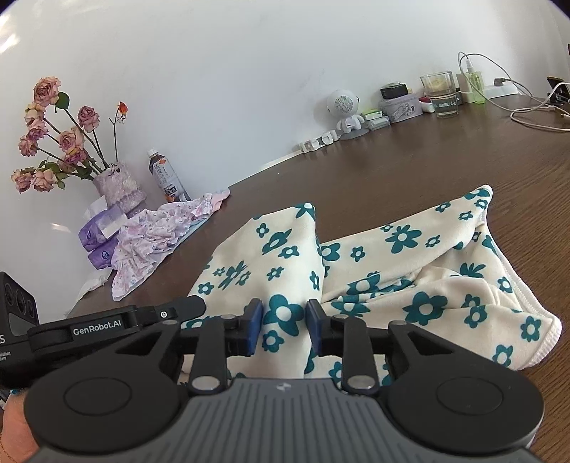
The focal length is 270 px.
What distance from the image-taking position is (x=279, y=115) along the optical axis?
0.681 m

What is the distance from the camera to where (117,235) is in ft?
1.904

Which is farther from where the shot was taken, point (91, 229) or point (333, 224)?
point (91, 229)

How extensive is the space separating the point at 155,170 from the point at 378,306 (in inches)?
27.70

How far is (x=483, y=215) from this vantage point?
0.169 m

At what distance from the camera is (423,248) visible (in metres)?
0.176

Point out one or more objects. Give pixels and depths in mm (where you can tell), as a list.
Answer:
- small white robot toy [347, 110]: 616 mm
- glass jar [440, 94]

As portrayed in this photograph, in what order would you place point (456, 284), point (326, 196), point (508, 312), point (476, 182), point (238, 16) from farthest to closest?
point (238, 16)
point (326, 196)
point (476, 182)
point (456, 284)
point (508, 312)

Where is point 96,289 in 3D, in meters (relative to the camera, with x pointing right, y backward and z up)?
(-0.476, -0.541, -0.123)

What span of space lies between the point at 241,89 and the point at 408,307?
697 millimetres

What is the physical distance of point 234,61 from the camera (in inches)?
23.48

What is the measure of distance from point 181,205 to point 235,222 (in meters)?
0.226

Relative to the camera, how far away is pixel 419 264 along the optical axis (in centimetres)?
16.8

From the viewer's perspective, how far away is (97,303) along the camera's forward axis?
1.511 ft

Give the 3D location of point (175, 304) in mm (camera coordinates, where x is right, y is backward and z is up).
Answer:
(-85, -189, -49)

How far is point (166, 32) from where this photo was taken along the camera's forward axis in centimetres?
53.1

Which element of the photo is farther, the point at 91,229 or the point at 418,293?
the point at 91,229

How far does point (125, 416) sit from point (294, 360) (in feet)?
0.325
